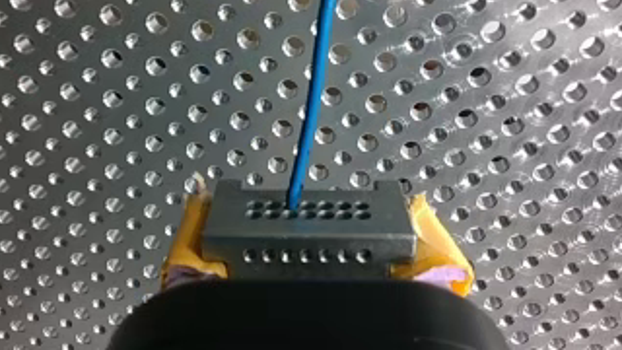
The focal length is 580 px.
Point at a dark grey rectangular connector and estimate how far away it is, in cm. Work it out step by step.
Location: (339, 238)
Endpoints: (205, 229), (413, 229)
Apparent size = 413 - 205 = 208 px
Physical size ~ 4.1 cm
Distance = focal length * physical size / apparent size = 580 * 4.1 / 208 = 11.4 cm
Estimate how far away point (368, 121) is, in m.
0.265
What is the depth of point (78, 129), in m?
0.285
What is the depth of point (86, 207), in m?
0.304
